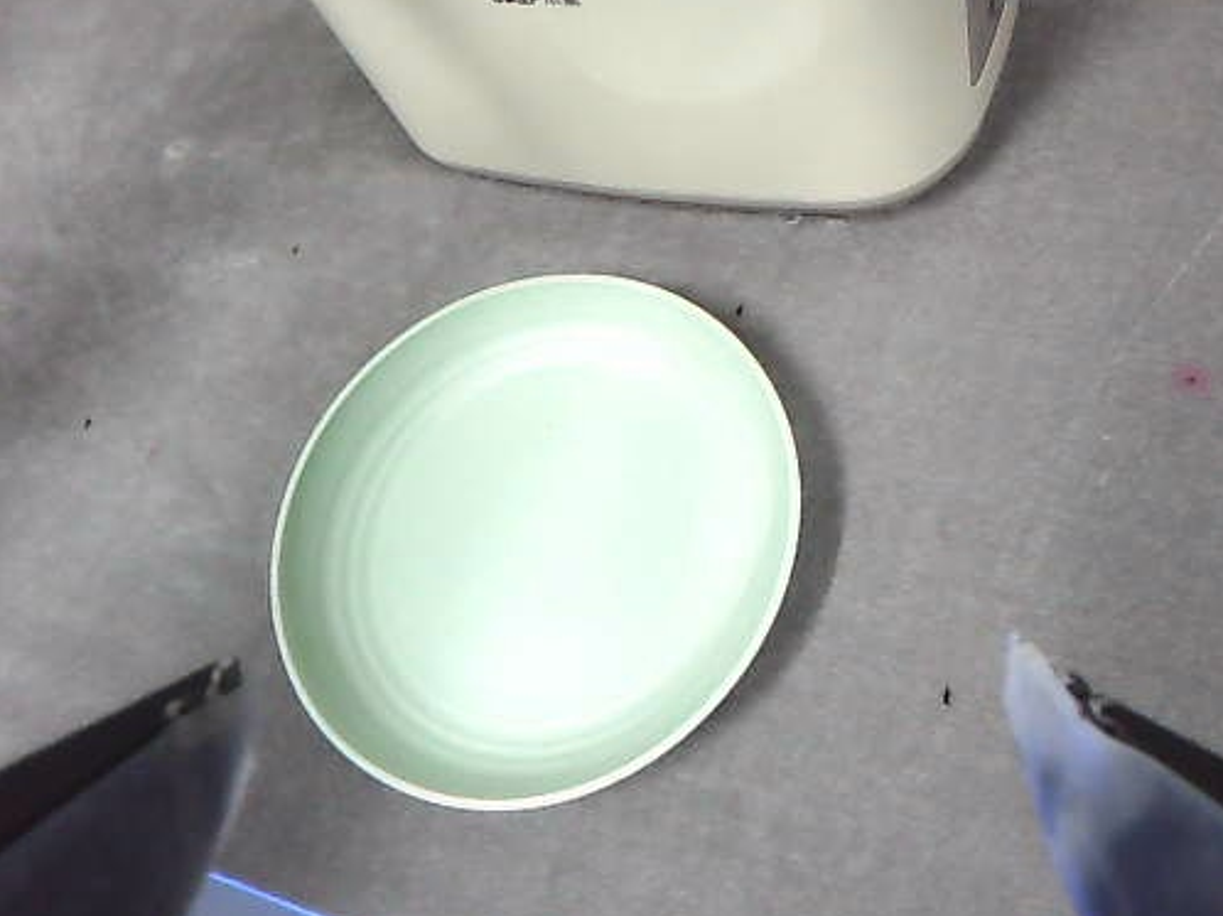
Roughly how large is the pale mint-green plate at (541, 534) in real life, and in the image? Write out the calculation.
True size ≈ 19.8 cm
Edge pixels: (334, 743), (739, 338)
Size in pixels = √((739 - 334)² + (743 - 338)²) = 573 px
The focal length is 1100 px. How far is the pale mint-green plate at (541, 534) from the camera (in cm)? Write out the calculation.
Distance = focal length × true size / size in pixels = 1100 × 19.8 / 573 = 38.0 cm
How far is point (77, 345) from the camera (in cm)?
52.3
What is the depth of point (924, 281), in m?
0.409
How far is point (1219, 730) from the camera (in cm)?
32.6
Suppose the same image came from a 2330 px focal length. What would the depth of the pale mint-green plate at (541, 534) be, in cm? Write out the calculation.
Distance = focal length × true size / size in pixels = 2330 × 19.8 / 573 = 80.5 cm
